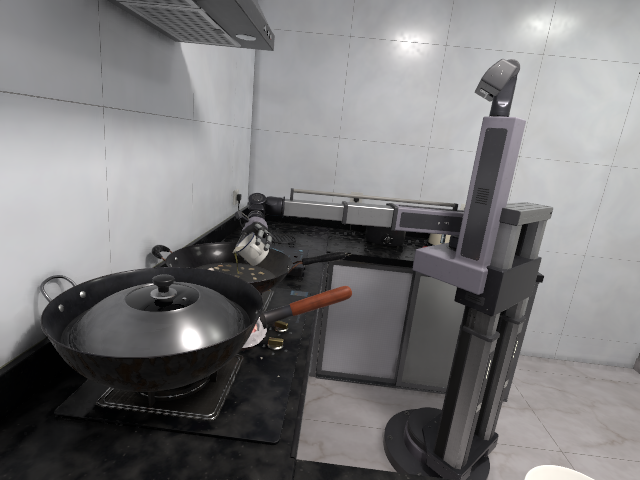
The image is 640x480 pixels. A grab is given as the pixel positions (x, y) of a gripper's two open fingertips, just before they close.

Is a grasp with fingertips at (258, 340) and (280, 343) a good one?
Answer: No

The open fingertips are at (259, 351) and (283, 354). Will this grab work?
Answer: No

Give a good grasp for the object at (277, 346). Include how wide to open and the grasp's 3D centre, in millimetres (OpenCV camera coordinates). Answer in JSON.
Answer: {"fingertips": [[263, 344], [286, 348]], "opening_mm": 65, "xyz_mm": [-124, 294, 1024]}

